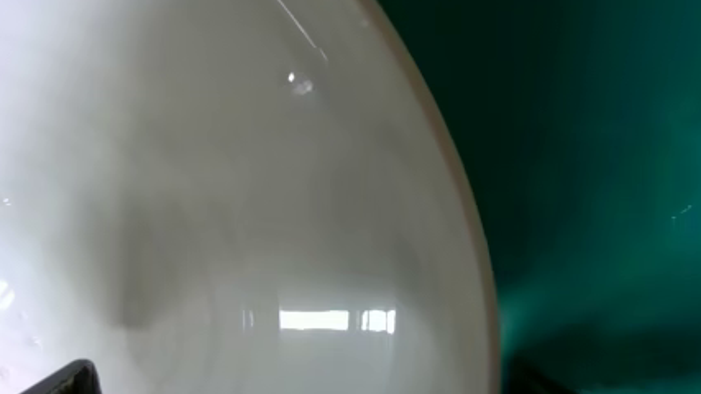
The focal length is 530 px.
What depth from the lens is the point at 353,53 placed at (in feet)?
0.26

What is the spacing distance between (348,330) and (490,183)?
1.42 inches

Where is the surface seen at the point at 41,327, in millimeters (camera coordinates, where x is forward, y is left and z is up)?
(114, 70, -30)

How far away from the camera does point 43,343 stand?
0.12 metres

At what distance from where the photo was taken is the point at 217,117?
86mm

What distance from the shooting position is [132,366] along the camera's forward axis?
0.11 m

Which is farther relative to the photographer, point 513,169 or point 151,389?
point 151,389

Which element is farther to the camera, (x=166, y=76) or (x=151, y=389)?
(x=151, y=389)

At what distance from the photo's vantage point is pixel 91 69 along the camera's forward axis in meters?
0.09

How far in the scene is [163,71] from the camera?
8.5 cm

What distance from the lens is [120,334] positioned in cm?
10.8

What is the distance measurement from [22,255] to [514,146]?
0.10 m

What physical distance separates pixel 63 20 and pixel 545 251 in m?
0.09

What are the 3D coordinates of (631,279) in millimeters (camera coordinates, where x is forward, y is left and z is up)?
(89, -44, -13)

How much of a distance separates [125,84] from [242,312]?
0.05m

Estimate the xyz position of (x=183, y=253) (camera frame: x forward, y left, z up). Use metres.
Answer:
(0.097, 0.031, -0.011)

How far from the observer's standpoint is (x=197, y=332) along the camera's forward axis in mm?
104

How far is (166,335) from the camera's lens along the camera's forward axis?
10.6 cm

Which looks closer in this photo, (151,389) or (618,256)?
(618,256)

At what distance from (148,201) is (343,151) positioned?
3.8cm

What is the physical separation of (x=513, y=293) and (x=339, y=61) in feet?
0.16
